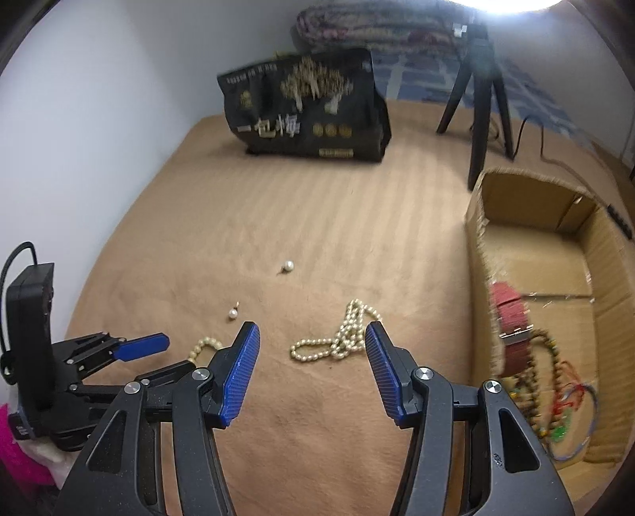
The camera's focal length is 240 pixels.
**Question:** Tell me the distance between the point at x=280, y=341 and the point at x=284, y=230.
1: 119 mm
2: 549 mm
3: 255 mm
**Answer:** 1

**Question:** How far away from the viewer does the point at x=283, y=202 sit?
1: 459 mm
2: 746 mm
3: 282 mm
**Answer:** 3

**Question:** How far is the point at x=312, y=62 from me, looking through this camera?
1: 206 mm
2: 410 mm
**Answer:** 1

